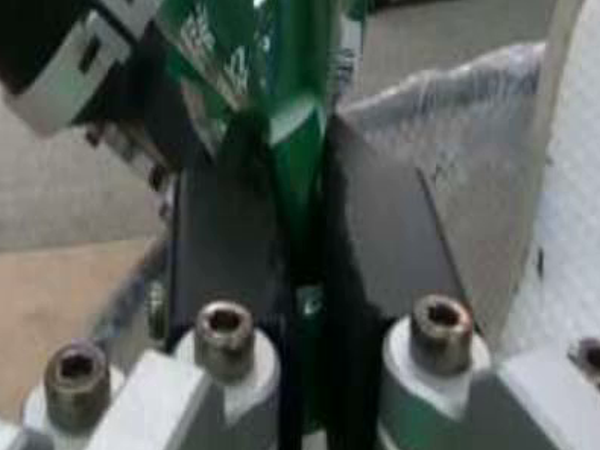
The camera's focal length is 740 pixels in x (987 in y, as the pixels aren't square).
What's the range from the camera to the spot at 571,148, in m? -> around 0.193 m
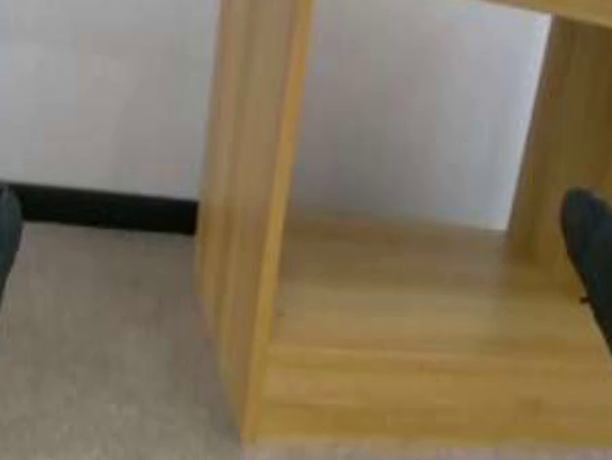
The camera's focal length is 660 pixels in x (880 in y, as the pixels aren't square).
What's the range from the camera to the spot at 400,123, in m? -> around 1.313 m
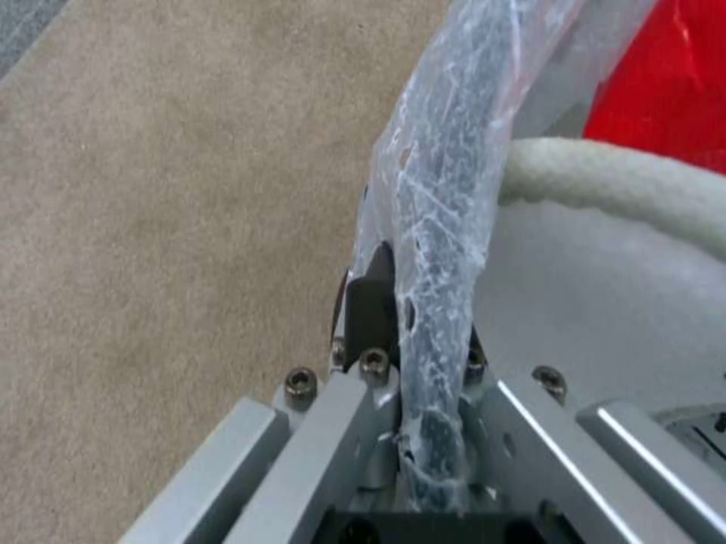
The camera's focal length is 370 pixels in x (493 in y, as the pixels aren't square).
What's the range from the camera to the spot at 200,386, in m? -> around 0.395 m
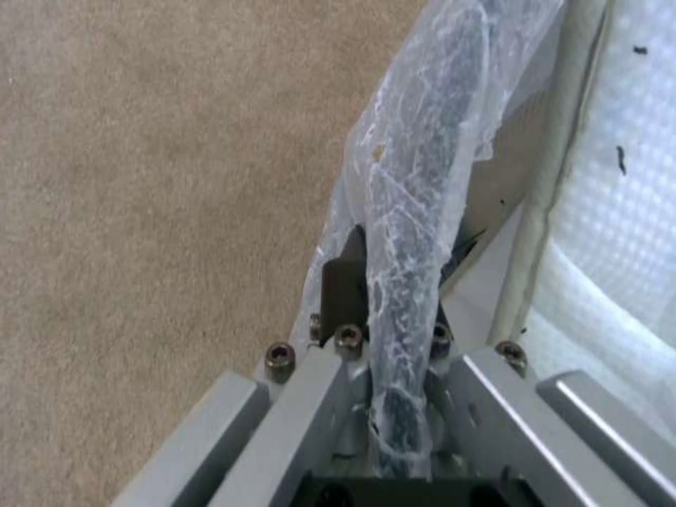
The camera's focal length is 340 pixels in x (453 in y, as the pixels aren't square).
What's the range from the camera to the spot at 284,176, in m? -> around 0.417 m
